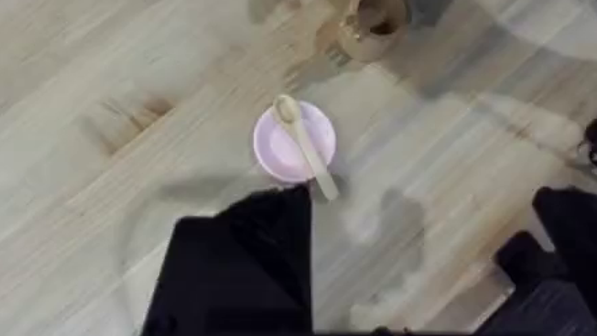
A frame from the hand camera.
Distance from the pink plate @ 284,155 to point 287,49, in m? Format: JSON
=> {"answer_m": 0.108}
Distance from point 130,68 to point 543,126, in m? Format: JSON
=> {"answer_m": 0.425}
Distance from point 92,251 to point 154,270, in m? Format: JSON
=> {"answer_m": 0.057}
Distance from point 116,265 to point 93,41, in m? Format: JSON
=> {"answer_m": 0.210}
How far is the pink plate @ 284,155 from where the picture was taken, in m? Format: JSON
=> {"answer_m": 0.473}
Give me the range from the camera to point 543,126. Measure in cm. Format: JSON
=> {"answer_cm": 51.5}
